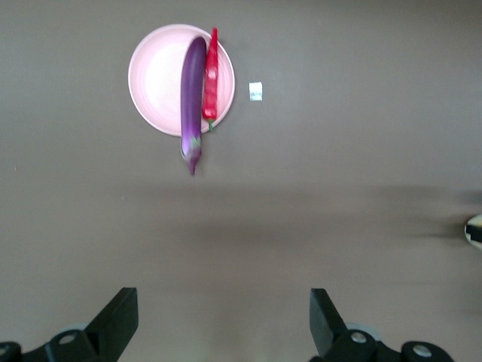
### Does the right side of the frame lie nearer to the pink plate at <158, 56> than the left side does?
No.

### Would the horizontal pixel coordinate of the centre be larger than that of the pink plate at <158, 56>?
Yes.

